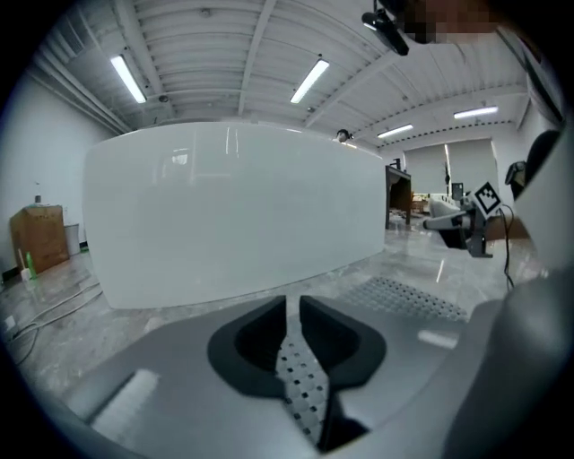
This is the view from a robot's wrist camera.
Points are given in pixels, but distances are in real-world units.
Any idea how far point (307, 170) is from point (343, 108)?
380.4 centimeters.

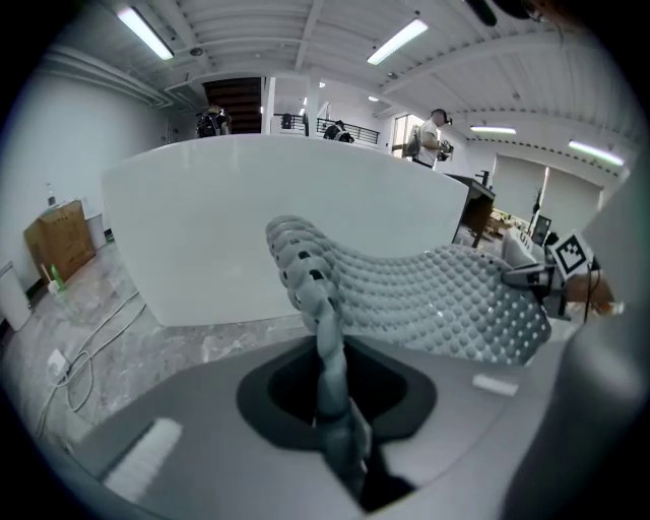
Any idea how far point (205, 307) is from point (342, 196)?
53.2 centimeters.

